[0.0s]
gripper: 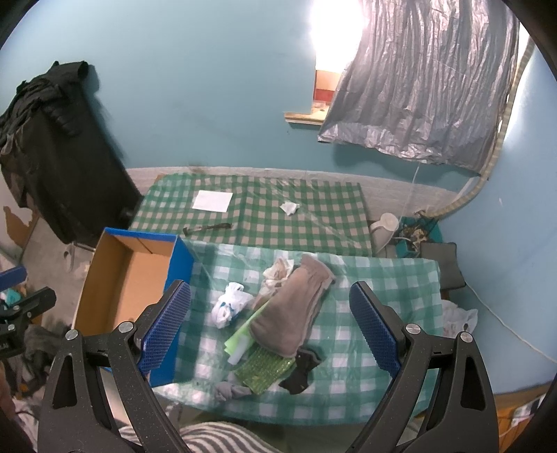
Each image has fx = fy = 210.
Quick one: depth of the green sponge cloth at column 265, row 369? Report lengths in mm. about 345 millimeters
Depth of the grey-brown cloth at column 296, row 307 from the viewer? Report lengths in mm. about 378 millimeters
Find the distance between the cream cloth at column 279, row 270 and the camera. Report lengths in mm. about 424 millimeters
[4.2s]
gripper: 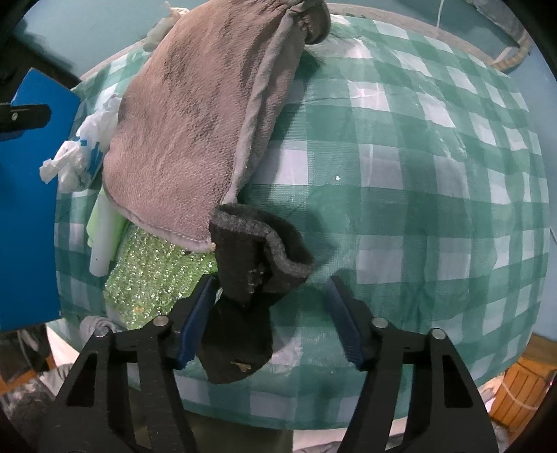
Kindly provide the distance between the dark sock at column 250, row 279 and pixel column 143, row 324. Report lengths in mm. about 105 millimeters
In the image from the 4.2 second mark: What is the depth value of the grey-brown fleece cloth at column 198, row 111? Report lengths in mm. about 99 millimeters
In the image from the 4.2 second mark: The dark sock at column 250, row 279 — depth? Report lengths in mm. about 95 millimeters
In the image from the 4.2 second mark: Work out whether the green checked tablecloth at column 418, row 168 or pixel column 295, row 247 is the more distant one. the green checked tablecloth at column 418, row 168
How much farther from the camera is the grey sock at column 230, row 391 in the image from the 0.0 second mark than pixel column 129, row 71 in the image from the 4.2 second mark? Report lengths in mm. 142 millimeters
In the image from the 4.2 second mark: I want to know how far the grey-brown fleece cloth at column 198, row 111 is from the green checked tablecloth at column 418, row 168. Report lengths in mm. about 146 millimeters
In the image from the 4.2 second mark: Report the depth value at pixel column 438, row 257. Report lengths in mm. about 116 millimeters
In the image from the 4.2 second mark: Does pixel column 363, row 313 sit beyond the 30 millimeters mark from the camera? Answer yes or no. yes
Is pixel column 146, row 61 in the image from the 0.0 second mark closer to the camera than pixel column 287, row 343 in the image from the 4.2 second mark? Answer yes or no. no
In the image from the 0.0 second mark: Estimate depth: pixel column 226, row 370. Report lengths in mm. about 353 millimeters
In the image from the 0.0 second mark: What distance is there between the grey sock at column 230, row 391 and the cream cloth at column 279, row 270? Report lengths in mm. about 262 millimeters
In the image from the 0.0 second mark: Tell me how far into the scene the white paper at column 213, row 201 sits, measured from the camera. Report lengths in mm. about 1019 millimeters
